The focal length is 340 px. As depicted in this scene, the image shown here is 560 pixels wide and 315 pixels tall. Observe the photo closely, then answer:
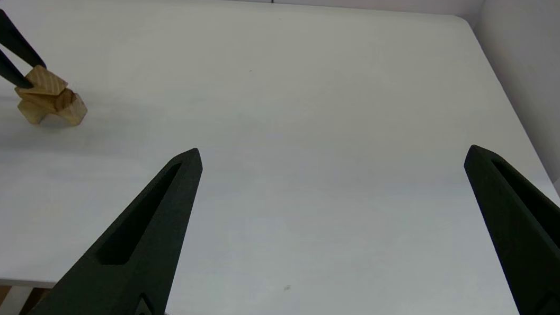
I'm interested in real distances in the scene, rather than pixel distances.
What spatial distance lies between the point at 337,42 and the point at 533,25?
0.297m

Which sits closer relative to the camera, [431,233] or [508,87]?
[431,233]

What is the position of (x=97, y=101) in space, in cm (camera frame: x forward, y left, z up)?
(48.8, 24.9, 7.7)

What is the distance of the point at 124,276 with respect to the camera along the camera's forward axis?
7.3 centimetres

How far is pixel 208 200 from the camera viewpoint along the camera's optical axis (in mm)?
365

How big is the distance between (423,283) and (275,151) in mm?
217

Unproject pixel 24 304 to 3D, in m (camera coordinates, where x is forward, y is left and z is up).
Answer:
(0.891, 0.650, -0.374)

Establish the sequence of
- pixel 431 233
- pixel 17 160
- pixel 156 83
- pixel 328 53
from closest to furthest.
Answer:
pixel 431 233
pixel 17 160
pixel 156 83
pixel 328 53

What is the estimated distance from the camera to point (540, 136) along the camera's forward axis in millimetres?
441

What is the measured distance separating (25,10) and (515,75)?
870 millimetres

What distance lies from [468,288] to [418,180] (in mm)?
129

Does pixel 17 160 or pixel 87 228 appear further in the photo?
pixel 17 160

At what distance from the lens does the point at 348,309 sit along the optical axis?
281mm

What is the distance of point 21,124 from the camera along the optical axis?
453 millimetres

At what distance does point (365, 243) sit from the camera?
1.070ft

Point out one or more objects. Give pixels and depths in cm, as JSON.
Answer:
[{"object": "rectangular building blocks", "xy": [41, 97], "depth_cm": 41.9}]

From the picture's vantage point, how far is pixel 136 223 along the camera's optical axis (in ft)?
0.301

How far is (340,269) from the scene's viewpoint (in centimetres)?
30.8
